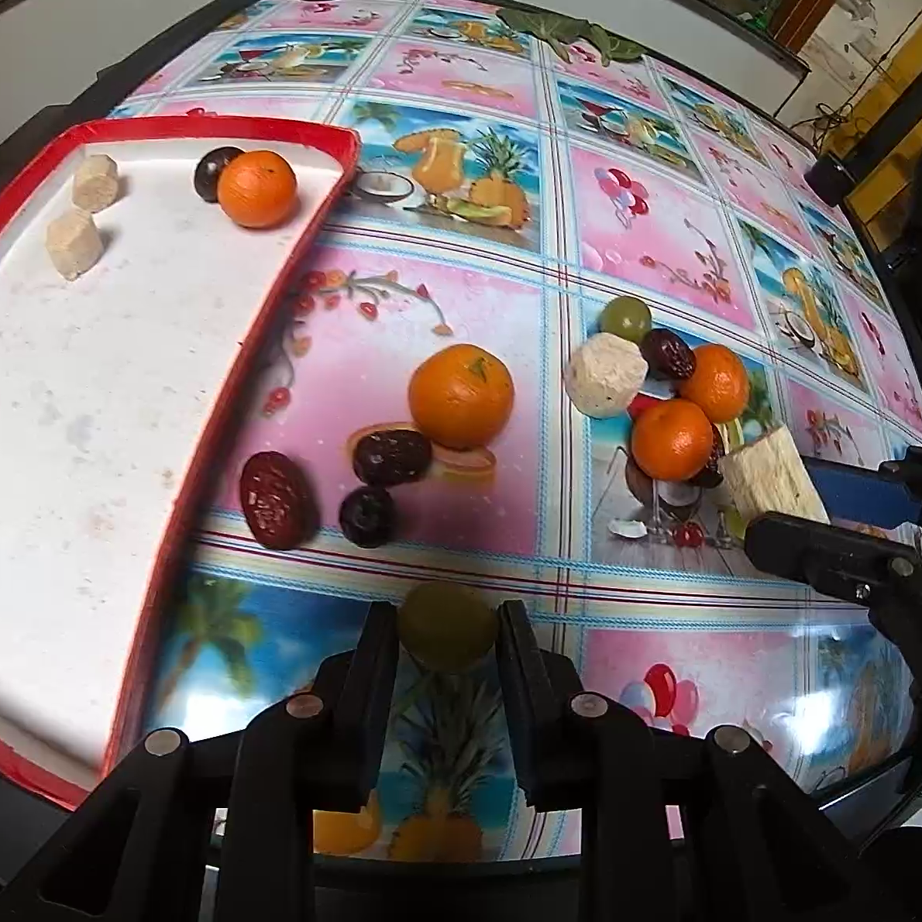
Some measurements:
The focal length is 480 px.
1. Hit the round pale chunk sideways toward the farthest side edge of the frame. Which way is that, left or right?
Left
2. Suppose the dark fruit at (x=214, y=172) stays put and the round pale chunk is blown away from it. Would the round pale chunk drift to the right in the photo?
Yes
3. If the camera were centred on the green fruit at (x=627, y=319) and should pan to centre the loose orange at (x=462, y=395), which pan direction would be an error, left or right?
Right
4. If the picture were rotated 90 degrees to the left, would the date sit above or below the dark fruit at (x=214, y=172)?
Above
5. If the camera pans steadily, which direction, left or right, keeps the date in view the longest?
Right
